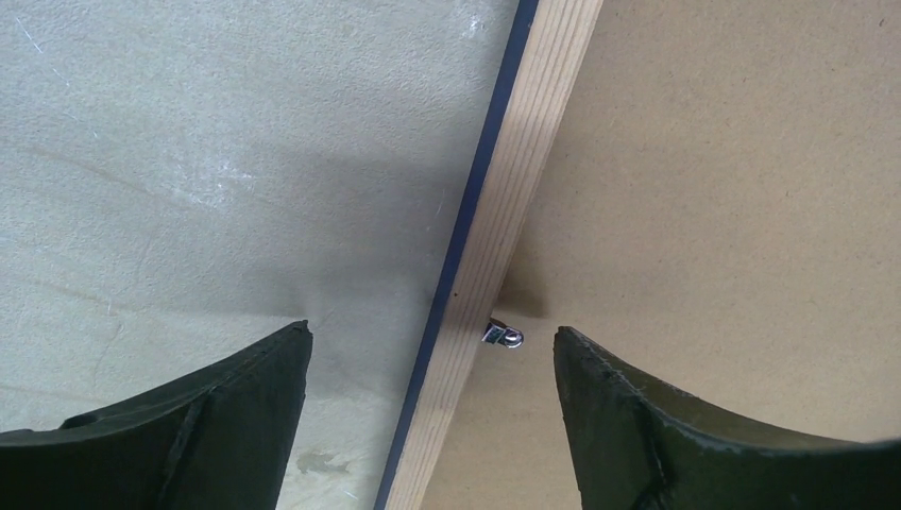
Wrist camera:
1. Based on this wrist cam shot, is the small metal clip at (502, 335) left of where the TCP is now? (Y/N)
N
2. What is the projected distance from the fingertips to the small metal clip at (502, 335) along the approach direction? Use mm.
Something like 9 mm.
